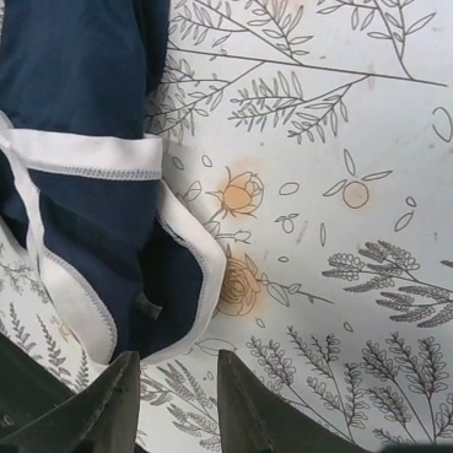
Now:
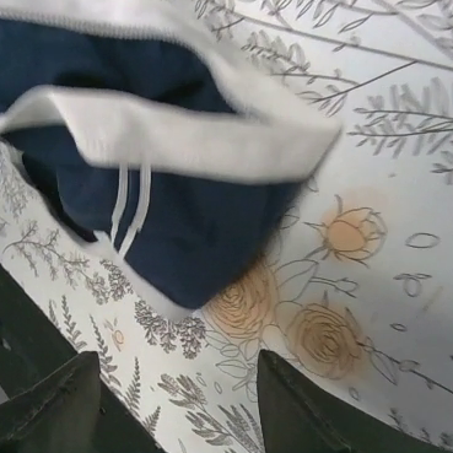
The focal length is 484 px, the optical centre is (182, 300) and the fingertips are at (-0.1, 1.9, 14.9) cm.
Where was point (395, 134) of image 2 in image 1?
[259, 114]
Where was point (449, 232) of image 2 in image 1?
[305, 179]
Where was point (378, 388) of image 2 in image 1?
[277, 313]
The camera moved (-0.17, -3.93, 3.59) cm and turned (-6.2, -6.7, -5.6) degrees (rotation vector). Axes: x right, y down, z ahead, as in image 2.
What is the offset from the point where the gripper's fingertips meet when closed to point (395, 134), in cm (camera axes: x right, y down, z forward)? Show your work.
In image 1: (259, 114)
Lens distortion: small
Without the rotation = (259, 114) rotated by (6.2, 6.7, 5.6) degrees = (346, 57)
Disparity in y = 57 − 134 = -77 px
Pixels from centre = 57 − 300 = -243 px
Depth = (focal length × move down − pixels from centre × move ahead) ÷ disparity = (484 × (-3.93) − (-243) × 3.59) ÷ (-77) = (-1902.12 − (-872.37)) ÷ (-77) = -1029.75 ÷ (-77) = 13.4 cm
Right of the camera = (x − centre x) × depth ÷ focal length = (395 − 182) × 13.4 ÷ 484 = 5.9 cm
Down from the camera = (y − centre y) × depth ÷ focal length = (134 − 300) × 13.4 ÷ 484 = -4.6 cm
From the fingertips = (right, down, depth) − fingertips = (5.9, -4.6, 13.4) − (-0.1, 1.9, 14.9) = (6.0, -6.5, -1.5) cm
Between the fingers? no
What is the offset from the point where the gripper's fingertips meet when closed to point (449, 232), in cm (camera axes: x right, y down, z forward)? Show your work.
In image 1: (305, 179)
Lens distortion: small
Without the rotation = (305, 179) rotated by (6.2, 6.7, 5.6) degrees = (388, 132)
Disparity in y = 132 − 232 = -100 px
Pixels from centre = 132 − 300 = -168 px
Depth = (focal length × move down − pixels from centre × move ahead) ÷ disparity = (484 × (-3.93) − (-168) × 3.59) ÷ (-100) = (-1902.12 − (-603.12)) ÷ (-100) = -1299 ÷ (-100) = 13.0 cm
Right of the camera = (x − centre x) × depth ÷ focal length = (449 − 182) × 13.0 ÷ 484 = 7.2 cm
Down from the camera = (y − centre y) × depth ÷ focal length = (232 − 300) × 13.0 ÷ 484 = -1.8 cm
From the fingertips = (right, down, depth) − fingertips = (7.2, -1.8, 13.0) − (-0.1, 1.9, 14.9) = (7.3, -3.7, -1.9) cm
Between the fingers? no
